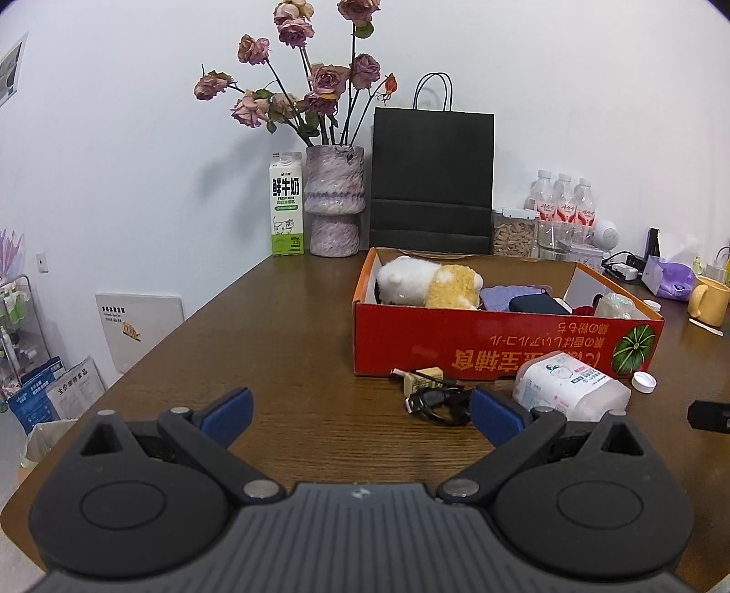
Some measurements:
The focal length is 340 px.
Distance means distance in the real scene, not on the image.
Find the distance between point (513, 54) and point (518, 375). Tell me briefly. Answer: I'd say 0.797 metres.
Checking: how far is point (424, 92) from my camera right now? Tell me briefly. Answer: Roughly 0.677 metres.
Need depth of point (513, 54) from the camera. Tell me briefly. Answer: 0.606 metres or so.
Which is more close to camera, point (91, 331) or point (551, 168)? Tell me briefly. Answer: That's point (551, 168).
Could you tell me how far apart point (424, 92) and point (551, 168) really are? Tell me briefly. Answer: Close to 0.362 metres.
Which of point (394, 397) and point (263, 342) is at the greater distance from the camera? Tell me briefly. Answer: point (263, 342)
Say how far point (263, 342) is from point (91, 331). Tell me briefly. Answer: roughly 1.174 metres
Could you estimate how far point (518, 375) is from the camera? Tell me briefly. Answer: Estimated at 0.256 metres.
